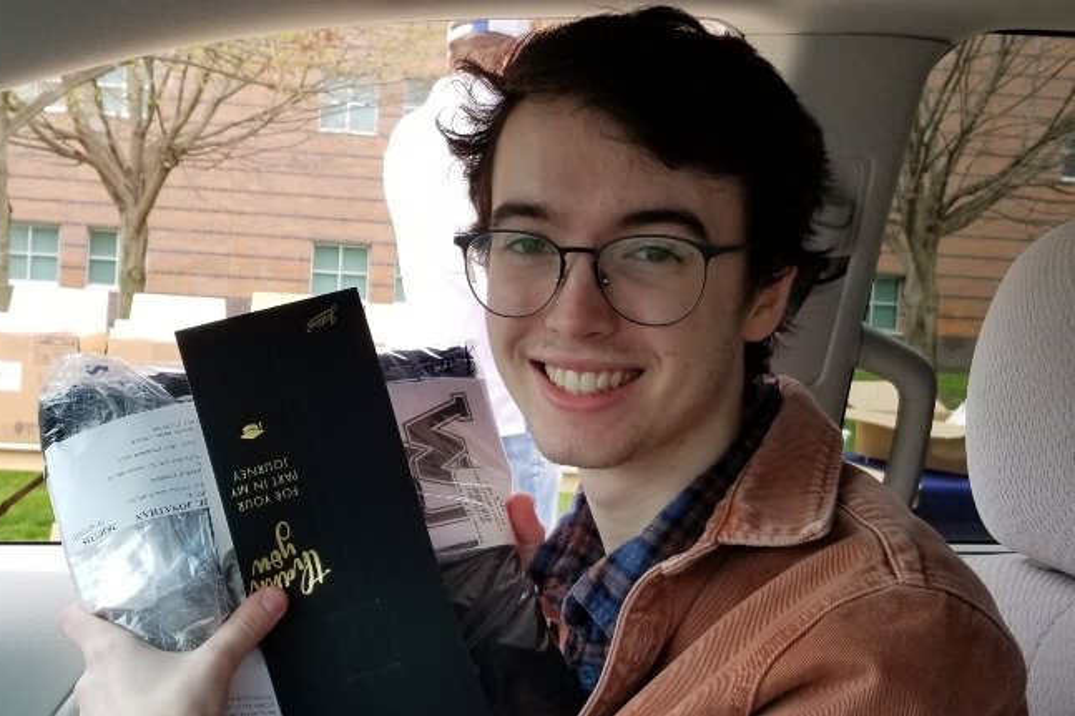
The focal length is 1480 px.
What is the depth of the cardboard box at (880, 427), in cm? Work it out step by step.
Edge pixels: (844, 416), (965, 436)
True size: about 20.7 cm
Size in pixels = sqrt((965 - 844)^2 + (436 - 416)^2) = 123 px
Distance = focal length * true size / size in pixels = 1480 * 20.7 / 123 = 249.1 cm
